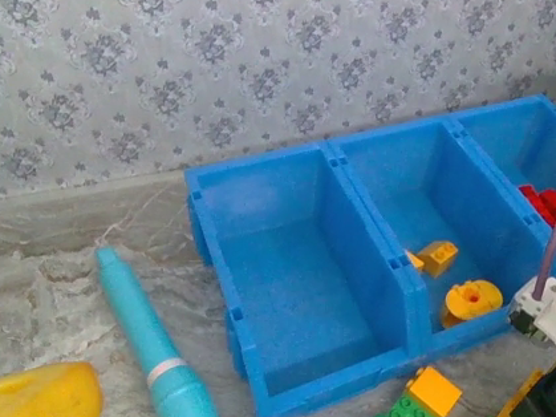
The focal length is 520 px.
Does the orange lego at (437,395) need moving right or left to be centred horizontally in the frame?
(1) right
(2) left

2

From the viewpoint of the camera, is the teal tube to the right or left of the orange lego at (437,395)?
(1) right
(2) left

2

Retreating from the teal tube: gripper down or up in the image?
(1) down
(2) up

2

